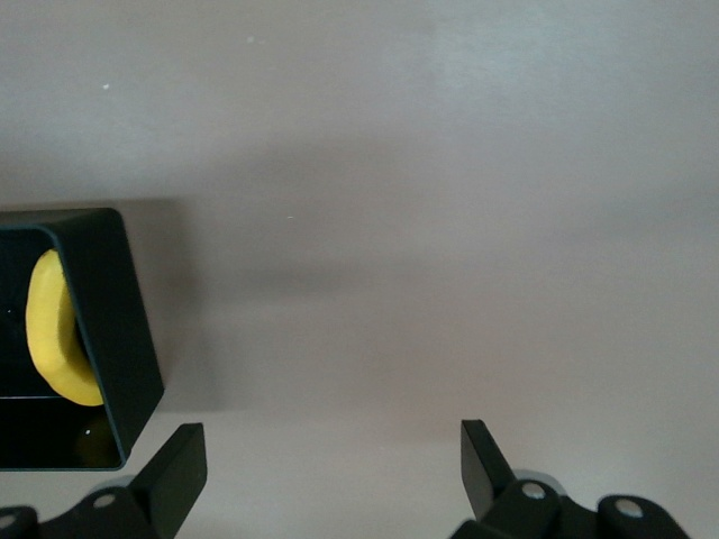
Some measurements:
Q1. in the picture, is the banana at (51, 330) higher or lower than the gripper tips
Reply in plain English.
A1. In the picture, the banana at (51, 330) appears higher than the gripper tips.

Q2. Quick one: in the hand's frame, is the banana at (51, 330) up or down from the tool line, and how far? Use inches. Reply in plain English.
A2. The up/down offset of the banana at (51, 330) from the tool axis, in the end effector's frame, is 1.3 inches down.

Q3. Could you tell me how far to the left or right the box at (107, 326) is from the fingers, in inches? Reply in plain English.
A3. The TCP must translate sideways to align with the box at (107, 326), by 8.5 inches left.

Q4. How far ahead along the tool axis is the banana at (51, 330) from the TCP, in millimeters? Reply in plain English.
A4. Ignoring sideways offset, the banana at (51, 330) is ahead of the fingertips along the tool axis by 274 millimeters.

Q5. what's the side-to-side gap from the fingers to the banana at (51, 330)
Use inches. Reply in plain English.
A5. Laterally, the banana at (51, 330) lies away from the gripper tips by 11.9 inches left.

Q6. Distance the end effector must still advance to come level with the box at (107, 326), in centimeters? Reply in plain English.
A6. Moving straight along its axis, the tool tip reaches the level of the box at (107, 326) after 22.6 centimeters.

